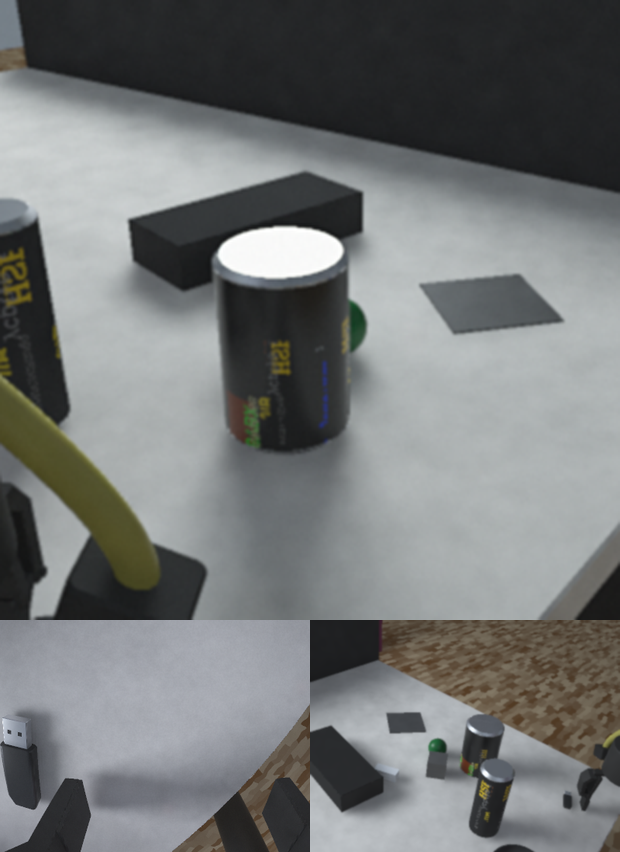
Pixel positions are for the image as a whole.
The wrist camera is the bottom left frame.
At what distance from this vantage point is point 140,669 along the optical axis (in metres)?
0.074

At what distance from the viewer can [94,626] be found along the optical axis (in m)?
0.067

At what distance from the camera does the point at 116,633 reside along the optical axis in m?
0.068

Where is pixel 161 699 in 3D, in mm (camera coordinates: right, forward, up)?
(2, 78, 13)

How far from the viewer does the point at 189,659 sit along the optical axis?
73 millimetres

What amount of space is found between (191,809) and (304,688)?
7.6 centimetres

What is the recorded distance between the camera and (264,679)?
0.076 metres

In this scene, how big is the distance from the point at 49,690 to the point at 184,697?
0.051 metres

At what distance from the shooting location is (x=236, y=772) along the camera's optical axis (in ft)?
0.303

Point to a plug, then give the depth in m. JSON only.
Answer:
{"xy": [20, 761], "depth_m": 0.080}

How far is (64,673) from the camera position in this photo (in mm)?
73

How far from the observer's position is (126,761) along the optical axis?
0.290 ft

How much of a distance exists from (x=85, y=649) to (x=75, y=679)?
12 mm

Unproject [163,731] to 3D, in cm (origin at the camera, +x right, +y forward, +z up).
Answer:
(0.3, 8.4, 0.2)
